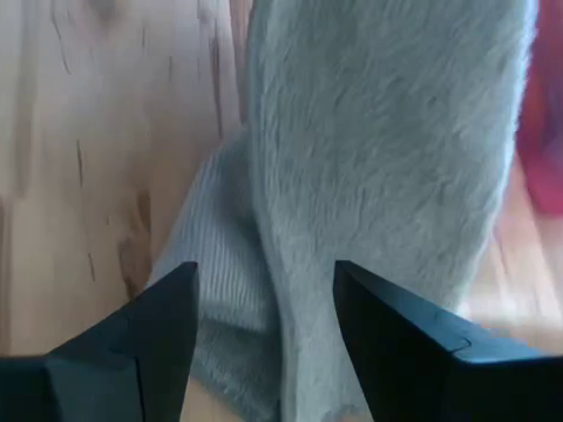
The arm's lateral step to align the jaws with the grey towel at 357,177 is 3.6 centimeters to the right.
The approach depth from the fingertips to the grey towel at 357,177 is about 4.5 centimeters.
